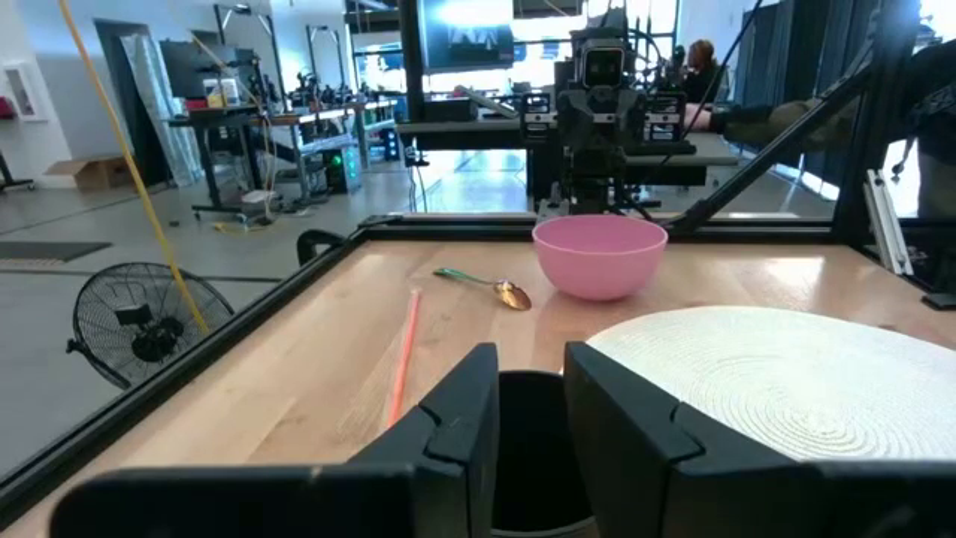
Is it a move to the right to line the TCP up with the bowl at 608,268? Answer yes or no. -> yes
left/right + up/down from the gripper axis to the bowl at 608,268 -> right 119 millimetres / down 110 millimetres
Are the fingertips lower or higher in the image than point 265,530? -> higher
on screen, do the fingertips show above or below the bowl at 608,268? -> below
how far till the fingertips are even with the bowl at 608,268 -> 378 millimetres
